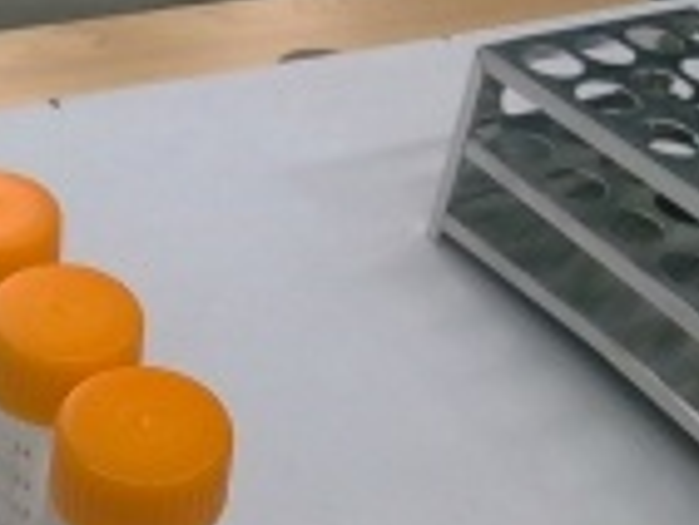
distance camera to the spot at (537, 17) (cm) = 60.2
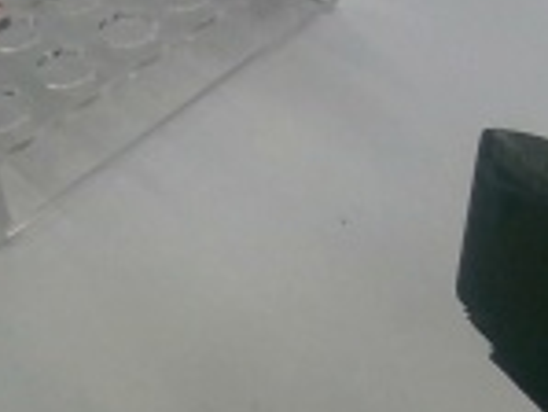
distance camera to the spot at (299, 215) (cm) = 23.3
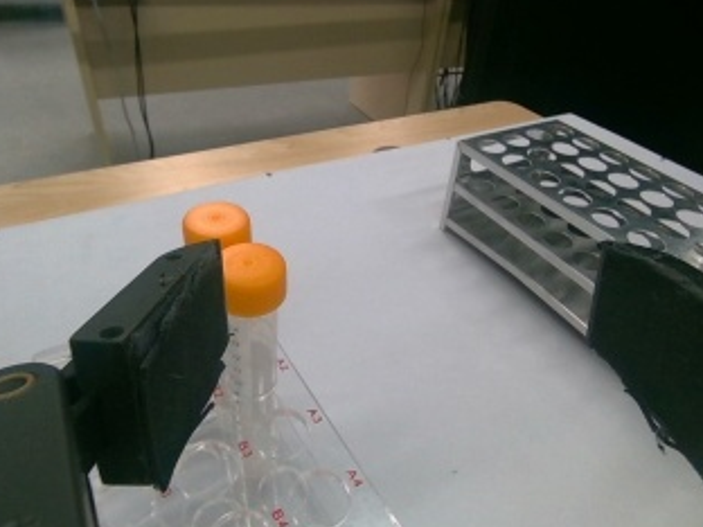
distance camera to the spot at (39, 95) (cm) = 219.5
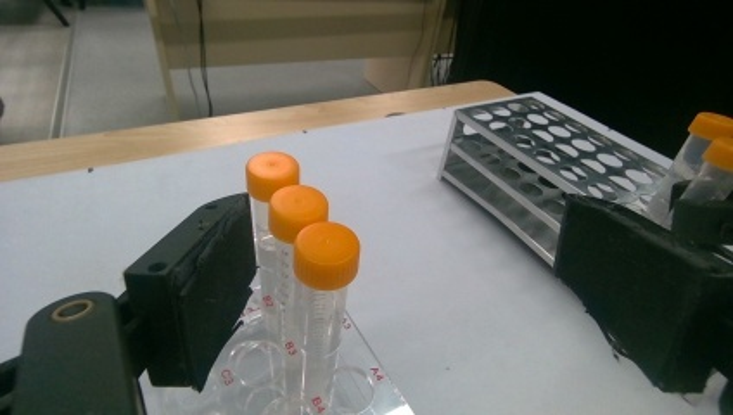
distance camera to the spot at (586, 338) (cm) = 24.6
